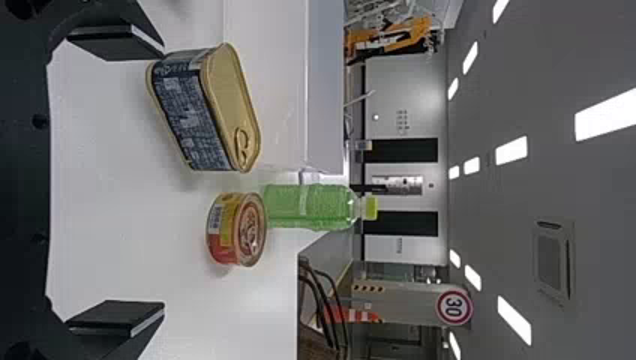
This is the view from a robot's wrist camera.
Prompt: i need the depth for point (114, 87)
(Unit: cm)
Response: 24.4 centimetres

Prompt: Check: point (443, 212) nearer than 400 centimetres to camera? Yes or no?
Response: no

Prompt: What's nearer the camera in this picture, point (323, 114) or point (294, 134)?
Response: point (294, 134)

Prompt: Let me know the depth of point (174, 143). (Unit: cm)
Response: 30.8 centimetres

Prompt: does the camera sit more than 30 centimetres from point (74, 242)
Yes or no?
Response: no

